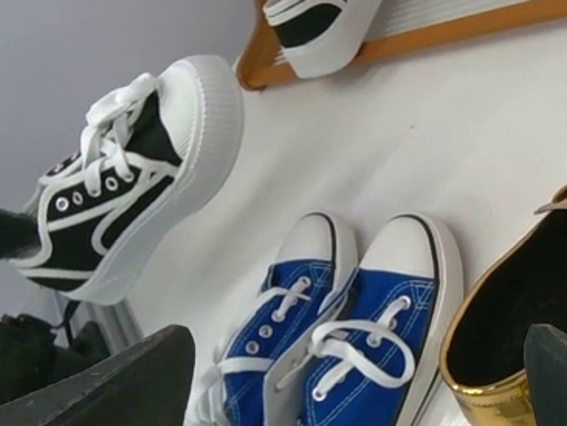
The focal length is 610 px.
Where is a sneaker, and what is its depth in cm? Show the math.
Pixel: (161, 137)
Edge pixels: (84, 132), (181, 218)
Size in pixels = sqrt((181 - 84)^2 + (218 - 132)^2) = 130 px
Actual size ≈ 8.6 cm
Distance = focal length * actual size / size in pixels = 610 * 8.6 / 130 = 40.4 cm
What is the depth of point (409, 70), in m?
0.583
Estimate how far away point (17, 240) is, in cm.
44.9
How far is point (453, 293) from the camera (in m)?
0.410
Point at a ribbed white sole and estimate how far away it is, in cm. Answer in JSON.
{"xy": [216, 143], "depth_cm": 40.0}
